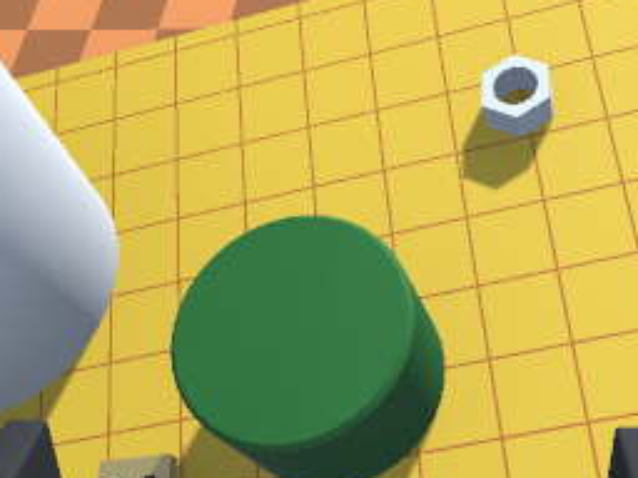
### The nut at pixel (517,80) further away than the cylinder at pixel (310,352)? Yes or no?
Yes

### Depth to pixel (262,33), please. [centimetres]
Somewhere near 22 centimetres.

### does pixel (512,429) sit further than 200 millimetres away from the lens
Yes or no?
No

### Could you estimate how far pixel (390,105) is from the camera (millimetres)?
197 millimetres from the camera.

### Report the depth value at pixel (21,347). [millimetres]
I'd say 178 millimetres.

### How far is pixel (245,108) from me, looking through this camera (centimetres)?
Pixel (245,108) sits about 21 centimetres away.

